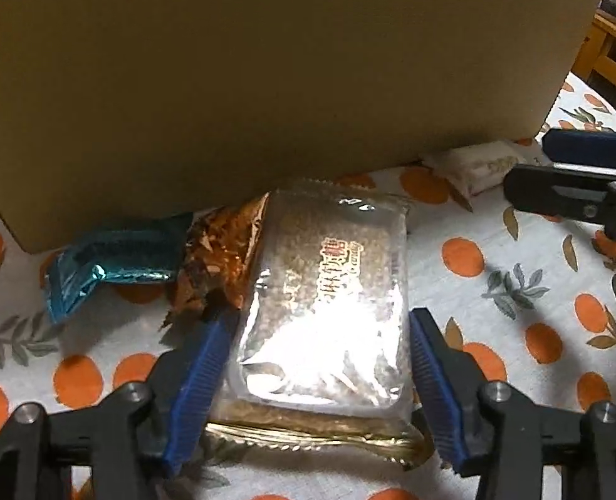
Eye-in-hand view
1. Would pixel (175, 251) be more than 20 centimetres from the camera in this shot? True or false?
false
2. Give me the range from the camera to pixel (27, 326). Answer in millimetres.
120 millimetres
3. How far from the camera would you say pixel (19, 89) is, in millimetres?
84 millimetres
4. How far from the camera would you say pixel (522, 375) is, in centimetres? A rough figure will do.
13 centimetres
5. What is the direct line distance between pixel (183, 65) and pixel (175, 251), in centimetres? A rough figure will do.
7 centimetres
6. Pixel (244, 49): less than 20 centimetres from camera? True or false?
true
